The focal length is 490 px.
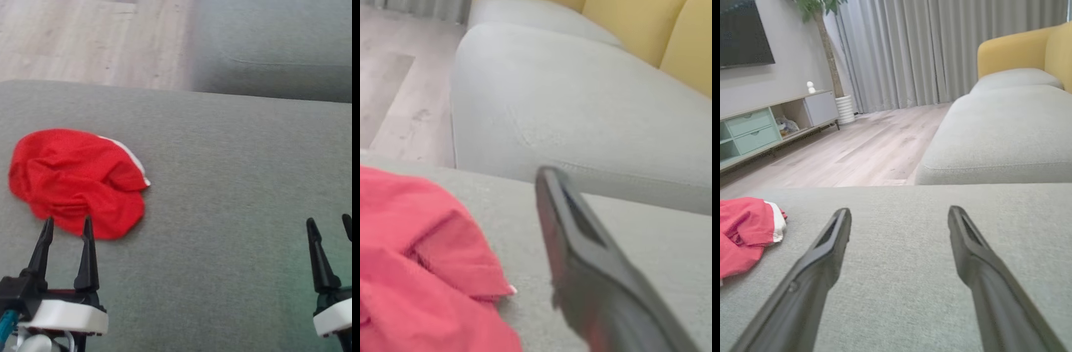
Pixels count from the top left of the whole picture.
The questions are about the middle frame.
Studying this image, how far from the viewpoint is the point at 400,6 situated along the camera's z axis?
11.498ft

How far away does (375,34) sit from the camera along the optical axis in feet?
8.414

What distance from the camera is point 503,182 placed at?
46.5cm

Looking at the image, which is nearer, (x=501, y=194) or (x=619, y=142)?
(x=501, y=194)

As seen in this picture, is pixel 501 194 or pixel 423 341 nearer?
pixel 423 341

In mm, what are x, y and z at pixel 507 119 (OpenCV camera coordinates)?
(-47, -92, 793)

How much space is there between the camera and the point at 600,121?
0.770m

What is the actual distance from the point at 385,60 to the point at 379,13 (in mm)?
1231

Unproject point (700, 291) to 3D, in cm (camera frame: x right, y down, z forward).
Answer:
(10.8, 7.8, 36.0)

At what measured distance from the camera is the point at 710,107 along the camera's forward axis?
105.7 centimetres

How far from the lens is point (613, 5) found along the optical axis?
2.282m

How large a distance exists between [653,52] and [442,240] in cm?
167.0

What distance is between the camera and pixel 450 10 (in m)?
3.566

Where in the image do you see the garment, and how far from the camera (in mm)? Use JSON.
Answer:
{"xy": [395, 321], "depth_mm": 206}

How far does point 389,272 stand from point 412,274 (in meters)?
0.012

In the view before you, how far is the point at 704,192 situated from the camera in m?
0.713

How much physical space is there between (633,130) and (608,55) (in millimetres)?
614
